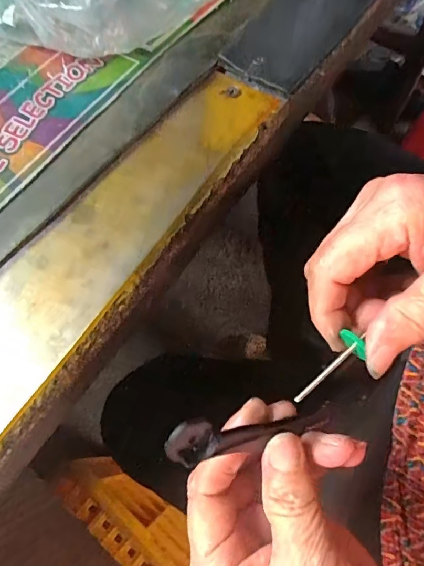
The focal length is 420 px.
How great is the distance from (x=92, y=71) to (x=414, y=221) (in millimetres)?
202

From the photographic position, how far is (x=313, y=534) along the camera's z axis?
0.164 m

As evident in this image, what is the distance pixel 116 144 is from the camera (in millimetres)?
225

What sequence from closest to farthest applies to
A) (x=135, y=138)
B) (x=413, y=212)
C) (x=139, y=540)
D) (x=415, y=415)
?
(x=413, y=212) → (x=135, y=138) → (x=415, y=415) → (x=139, y=540)

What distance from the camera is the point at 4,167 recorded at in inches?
8.87

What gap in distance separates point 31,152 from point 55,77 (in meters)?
0.056

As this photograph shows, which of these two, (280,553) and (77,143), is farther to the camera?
(77,143)

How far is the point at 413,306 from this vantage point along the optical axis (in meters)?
0.174

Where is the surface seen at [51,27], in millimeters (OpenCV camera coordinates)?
(-89, -142, 233)

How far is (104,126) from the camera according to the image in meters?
0.231

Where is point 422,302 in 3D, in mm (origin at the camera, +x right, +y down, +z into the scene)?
(87, 8, 173)

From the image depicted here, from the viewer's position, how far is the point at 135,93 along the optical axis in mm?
237

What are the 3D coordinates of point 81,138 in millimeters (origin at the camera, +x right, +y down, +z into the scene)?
(-72, -79, 230)

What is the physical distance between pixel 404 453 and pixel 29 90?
328 millimetres

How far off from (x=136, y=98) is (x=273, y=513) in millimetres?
219

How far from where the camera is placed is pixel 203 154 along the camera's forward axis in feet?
0.733

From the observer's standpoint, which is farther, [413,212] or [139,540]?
[139,540]

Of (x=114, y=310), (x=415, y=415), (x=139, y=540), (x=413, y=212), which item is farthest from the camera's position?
(x=139, y=540)

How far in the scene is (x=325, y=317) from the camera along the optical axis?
191 millimetres

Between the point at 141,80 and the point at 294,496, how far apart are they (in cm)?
22.8

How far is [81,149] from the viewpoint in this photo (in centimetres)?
22.7

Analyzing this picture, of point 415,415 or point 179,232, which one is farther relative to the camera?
point 415,415

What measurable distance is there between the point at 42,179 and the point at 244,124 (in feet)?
0.369
